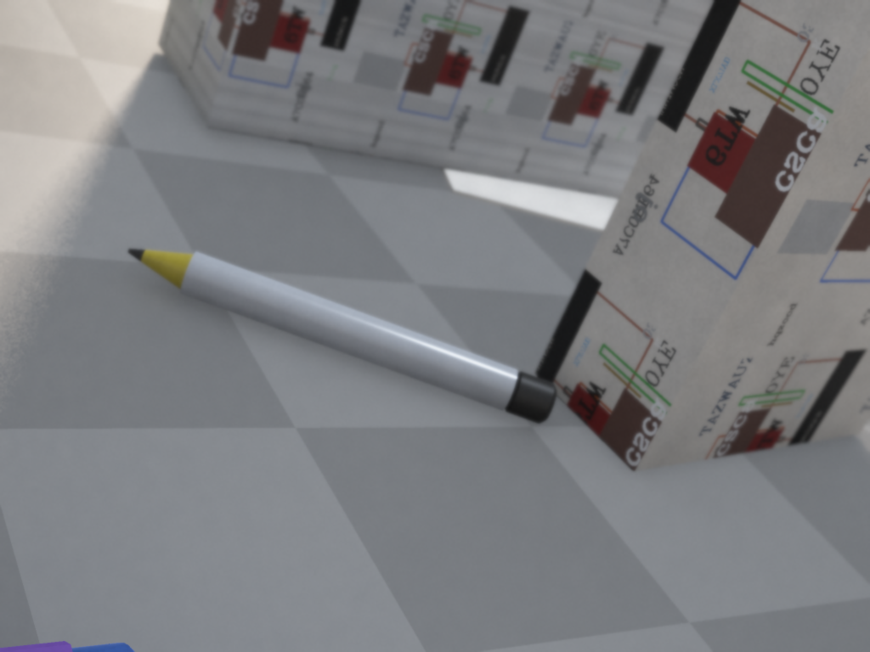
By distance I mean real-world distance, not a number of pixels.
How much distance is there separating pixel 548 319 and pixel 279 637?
14.7 centimetres

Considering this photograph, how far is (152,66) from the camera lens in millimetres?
355

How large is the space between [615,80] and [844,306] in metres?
0.14

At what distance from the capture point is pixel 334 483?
8.30 inches

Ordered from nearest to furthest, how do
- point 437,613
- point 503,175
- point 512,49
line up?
point 437,613 → point 512,49 → point 503,175

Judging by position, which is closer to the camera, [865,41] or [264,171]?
[865,41]

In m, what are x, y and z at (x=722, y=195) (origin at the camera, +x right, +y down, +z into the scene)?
(0.057, -0.026, 0.232)

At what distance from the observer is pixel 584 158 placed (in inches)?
15.22

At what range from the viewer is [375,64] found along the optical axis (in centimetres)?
33.5

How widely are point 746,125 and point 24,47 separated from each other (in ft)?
0.68

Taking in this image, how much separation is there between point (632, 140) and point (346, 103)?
10.5cm

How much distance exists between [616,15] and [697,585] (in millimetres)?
197

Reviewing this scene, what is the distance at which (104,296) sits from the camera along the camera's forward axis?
0.24m

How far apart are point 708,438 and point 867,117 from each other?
0.08 meters

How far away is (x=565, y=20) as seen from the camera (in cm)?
35.3

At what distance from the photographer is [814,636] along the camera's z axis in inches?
8.84

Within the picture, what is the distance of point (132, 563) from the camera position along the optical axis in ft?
0.58

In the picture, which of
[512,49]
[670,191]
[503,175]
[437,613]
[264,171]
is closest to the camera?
[437,613]

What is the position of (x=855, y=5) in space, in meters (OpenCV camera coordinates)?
(0.075, -0.057, 0.210)

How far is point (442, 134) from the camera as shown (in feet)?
1.18

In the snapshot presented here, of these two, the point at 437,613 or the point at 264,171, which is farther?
the point at 264,171

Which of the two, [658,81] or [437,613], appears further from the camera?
[658,81]

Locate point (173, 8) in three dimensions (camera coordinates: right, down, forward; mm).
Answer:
(-79, -96, 357)
